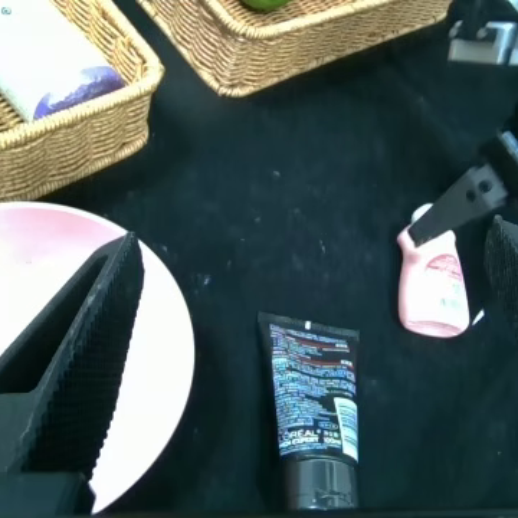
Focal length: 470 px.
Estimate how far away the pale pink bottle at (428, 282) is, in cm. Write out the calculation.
Actual size ≈ 4.9 cm
Opposite edges: (400, 283), (463, 282)
Size in pixels = √((463 - 400)² + (283 - 282)²) = 63 px
Distance = focal length × actual size / size in pixels = 470 × 4.9 / 63 = 36.6 cm
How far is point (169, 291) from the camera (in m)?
0.238
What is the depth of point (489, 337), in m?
0.380
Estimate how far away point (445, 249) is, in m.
0.370
